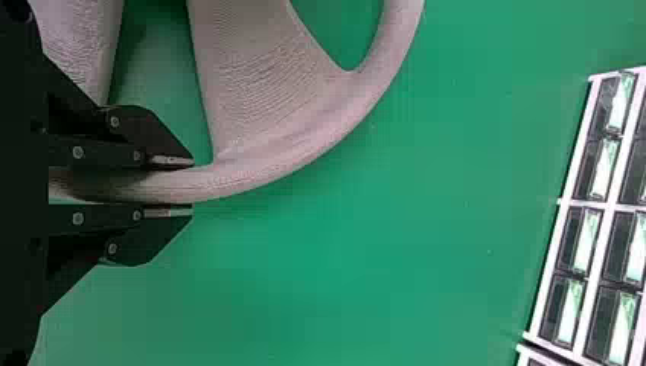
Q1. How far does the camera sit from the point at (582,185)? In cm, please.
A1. Around 37.7 centimetres.

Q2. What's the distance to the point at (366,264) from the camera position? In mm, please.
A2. Roughly 288 millimetres.

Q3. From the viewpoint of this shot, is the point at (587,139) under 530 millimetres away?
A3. yes

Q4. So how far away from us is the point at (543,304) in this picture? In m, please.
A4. Maybe 0.372 metres.

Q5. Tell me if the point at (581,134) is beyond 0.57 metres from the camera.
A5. no

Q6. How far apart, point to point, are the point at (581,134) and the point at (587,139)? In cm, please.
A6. Around 0.8 centimetres, point to point.

